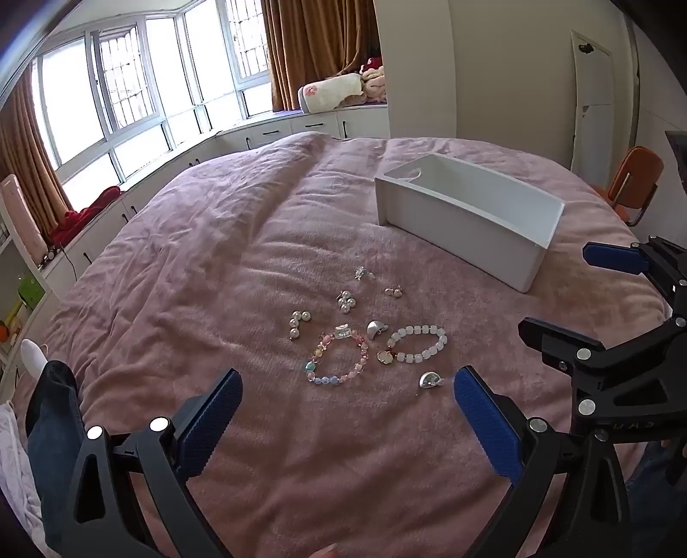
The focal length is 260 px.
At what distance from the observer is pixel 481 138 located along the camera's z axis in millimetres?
1177

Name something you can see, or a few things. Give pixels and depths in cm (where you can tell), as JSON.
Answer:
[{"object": "pink bedspread", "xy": [258, 223], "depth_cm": 48.7}, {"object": "orange chair", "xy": [636, 185]}, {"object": "empty white box", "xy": [468, 228], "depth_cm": 33.6}, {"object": "white bead bracelet", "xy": [423, 331]}, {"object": "pastel bead bracelet", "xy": [319, 353]}]

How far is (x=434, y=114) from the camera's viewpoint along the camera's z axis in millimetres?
1124

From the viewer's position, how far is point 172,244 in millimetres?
531

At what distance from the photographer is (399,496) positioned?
194 millimetres

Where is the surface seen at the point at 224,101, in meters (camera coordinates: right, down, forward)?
(-1.282, -2.048, 1.993)

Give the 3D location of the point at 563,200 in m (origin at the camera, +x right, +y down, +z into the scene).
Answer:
(0.368, -0.162, 0.309)

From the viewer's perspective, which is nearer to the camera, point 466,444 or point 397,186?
point 466,444

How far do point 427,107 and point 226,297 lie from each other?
1401 mm

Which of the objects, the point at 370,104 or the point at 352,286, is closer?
the point at 352,286

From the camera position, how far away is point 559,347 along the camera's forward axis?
9.6 cm

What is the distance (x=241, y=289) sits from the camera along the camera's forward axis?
37.4 cm

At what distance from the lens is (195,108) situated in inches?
77.97

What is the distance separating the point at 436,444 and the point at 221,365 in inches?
10.24

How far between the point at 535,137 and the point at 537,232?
1341 mm

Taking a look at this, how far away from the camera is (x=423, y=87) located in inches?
40.16

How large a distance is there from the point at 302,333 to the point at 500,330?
0.842ft

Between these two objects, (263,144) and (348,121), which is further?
(263,144)
